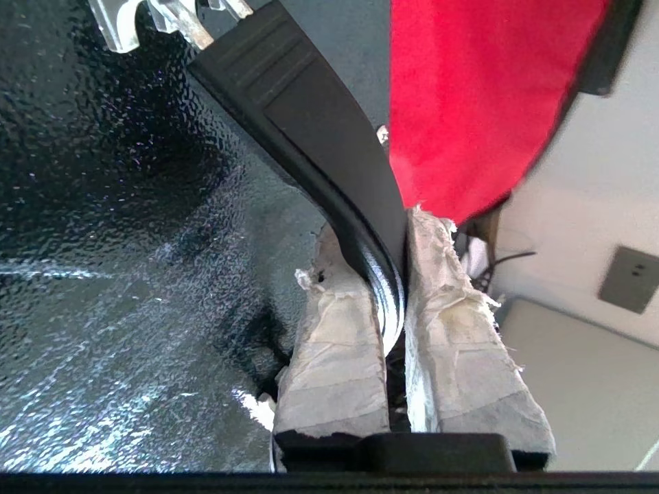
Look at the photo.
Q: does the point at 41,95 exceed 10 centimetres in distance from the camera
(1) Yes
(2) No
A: 1
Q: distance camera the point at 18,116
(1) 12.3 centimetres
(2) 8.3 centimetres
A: 1
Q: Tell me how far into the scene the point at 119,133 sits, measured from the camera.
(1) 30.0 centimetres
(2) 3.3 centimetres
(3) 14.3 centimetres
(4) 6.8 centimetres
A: 3
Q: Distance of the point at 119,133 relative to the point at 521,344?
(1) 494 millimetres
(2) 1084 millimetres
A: 2
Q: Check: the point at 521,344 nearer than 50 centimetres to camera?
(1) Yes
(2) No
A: 2
